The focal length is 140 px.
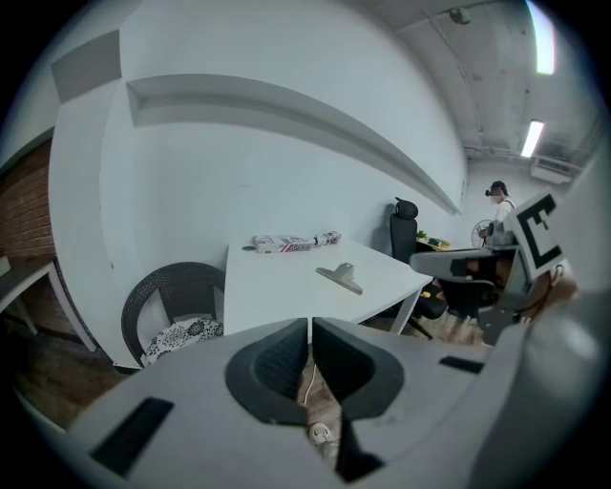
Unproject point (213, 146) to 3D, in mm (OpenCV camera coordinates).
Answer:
(-421, -443, 506)

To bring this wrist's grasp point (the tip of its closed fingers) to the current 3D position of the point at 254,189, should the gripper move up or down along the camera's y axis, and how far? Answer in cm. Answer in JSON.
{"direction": "up", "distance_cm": 32.5}

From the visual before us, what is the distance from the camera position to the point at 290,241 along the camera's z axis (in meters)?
0.71

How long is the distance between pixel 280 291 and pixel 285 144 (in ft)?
2.32

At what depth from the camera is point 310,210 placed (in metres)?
0.84

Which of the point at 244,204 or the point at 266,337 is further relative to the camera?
the point at 244,204

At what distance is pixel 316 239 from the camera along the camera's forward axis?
0.80 m

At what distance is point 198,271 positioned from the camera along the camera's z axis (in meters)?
0.59

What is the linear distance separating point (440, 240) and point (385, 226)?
1.19m

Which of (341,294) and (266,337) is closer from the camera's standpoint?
(266,337)

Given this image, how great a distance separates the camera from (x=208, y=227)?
60.6 centimetres

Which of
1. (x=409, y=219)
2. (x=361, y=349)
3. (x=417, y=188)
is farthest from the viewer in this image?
(x=417, y=188)

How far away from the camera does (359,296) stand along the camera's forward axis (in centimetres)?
37.8

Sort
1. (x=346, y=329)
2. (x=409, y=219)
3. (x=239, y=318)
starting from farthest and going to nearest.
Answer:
(x=409, y=219) > (x=239, y=318) > (x=346, y=329)

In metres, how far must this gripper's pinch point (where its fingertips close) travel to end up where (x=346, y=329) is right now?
0.03

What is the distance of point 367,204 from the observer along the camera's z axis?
3.443 feet

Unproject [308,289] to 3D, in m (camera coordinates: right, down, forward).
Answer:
(0.005, 0.125, 0.390)

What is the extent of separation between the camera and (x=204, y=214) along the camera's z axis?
1.906 ft

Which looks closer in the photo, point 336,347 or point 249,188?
point 336,347

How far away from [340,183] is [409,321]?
1382 millimetres

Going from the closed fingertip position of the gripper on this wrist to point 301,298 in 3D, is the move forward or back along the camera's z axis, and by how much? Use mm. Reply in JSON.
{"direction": "forward", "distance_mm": 240}

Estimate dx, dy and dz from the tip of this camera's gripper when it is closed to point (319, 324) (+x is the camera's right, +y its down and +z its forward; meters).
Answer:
(0.001, 0.003, -0.015)

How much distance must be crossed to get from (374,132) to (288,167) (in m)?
0.59

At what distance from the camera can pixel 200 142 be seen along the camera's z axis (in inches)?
18.65

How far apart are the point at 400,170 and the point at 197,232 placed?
166.2cm

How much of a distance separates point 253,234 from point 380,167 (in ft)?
3.56

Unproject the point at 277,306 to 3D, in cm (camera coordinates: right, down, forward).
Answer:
(-6.8, 14.0, 31.1)
